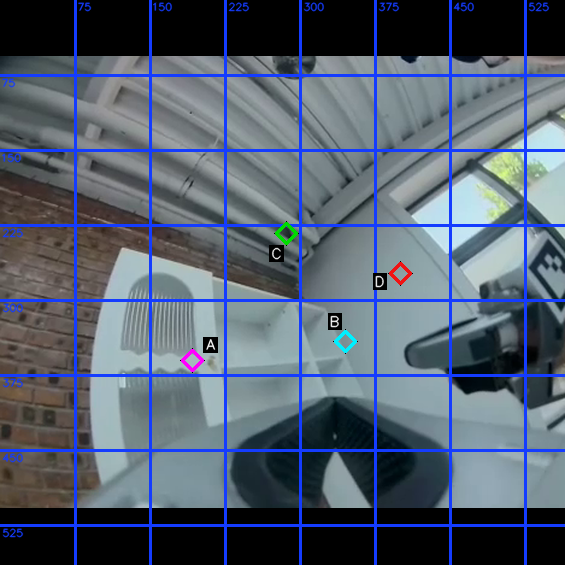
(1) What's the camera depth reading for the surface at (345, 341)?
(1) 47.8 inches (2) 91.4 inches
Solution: (1) 47.8 inches
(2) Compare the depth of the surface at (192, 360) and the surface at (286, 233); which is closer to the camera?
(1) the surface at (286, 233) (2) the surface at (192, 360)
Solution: (2) the surface at (192, 360)
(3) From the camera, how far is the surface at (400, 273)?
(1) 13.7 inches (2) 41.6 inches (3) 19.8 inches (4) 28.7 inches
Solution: (2) 41.6 inches
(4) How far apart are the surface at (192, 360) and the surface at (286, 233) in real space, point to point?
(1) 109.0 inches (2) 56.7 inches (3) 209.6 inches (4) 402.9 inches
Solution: (2) 56.7 inches
